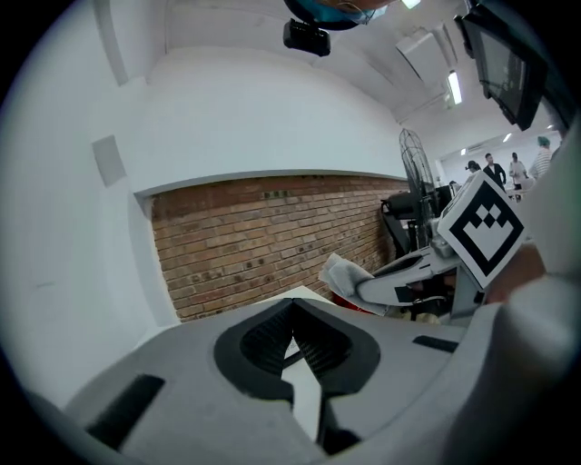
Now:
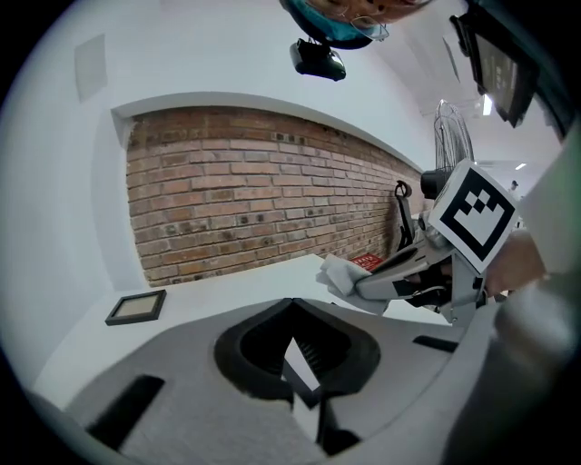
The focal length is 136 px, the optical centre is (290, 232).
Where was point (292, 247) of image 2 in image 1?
[290, 280]
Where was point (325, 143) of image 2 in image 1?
[305, 189]
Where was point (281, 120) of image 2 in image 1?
[266, 181]
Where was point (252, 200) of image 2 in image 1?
[253, 249]
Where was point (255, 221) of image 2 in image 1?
[257, 264]
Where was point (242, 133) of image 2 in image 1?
[238, 199]
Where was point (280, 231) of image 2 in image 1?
[278, 268]
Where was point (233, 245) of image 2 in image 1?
[243, 285]
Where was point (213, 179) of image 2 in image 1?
[222, 238]
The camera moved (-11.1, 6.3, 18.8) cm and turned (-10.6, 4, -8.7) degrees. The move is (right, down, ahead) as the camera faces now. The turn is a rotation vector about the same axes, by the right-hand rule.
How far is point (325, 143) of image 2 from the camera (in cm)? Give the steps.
Match in image 1: (305, 189)
Lens distortion: too large to triangulate
Depth by eye ≈ 75.8 cm
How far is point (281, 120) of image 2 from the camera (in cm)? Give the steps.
Match in image 1: (266, 181)
Lens distortion: too large to triangulate
Depth by eye ≈ 61.1 cm
